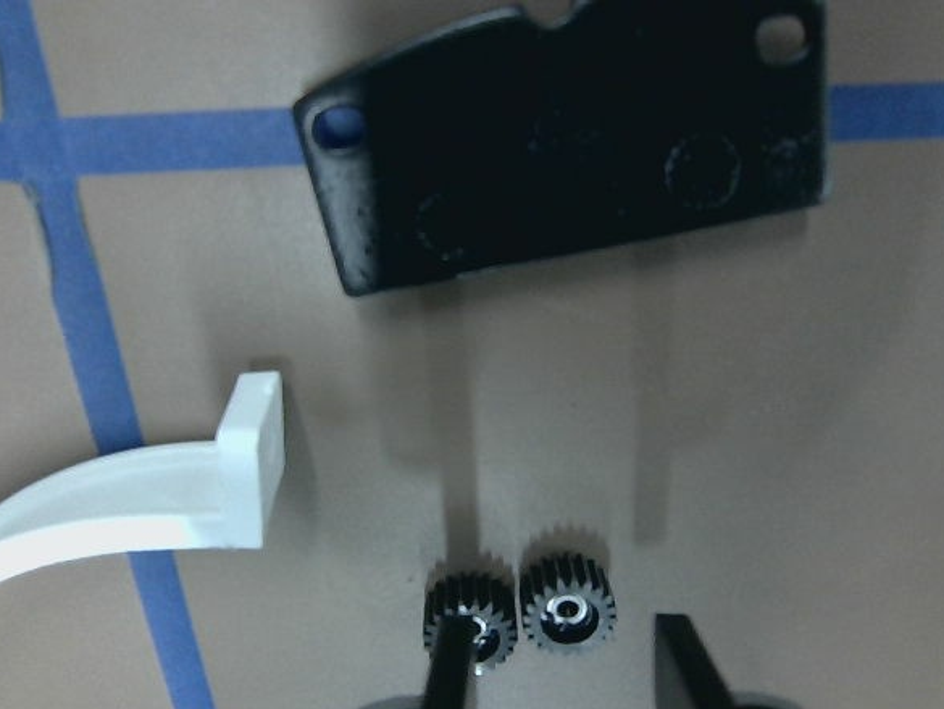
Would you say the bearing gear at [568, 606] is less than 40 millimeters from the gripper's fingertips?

Yes

